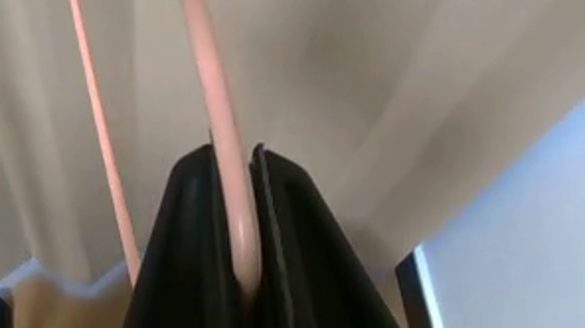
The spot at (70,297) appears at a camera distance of 104.4 centimeters.
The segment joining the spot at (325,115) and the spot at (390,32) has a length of 14.3 centimeters.
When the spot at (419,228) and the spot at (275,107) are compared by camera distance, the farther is the spot at (419,228).
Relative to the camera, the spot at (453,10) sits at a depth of 64.4 centimeters.
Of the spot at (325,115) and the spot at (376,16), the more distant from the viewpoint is the spot at (325,115).
